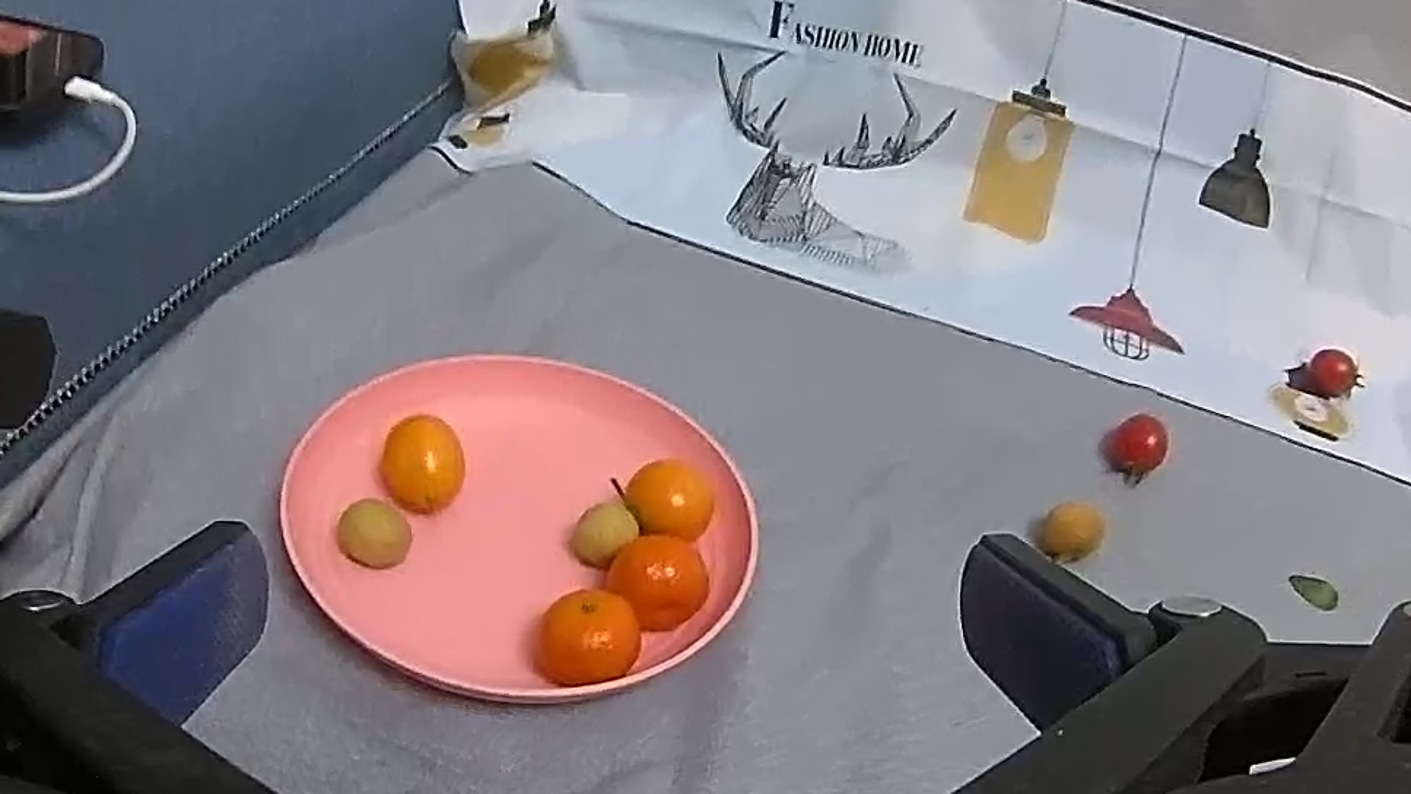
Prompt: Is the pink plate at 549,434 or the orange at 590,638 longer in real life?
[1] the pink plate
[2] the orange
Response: [1] the pink plate

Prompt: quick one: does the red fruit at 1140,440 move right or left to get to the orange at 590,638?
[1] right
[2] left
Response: [2] left

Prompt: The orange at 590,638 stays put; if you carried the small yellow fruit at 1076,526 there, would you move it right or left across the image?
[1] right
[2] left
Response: [2] left

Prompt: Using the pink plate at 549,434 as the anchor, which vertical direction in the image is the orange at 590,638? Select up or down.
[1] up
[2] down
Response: [2] down

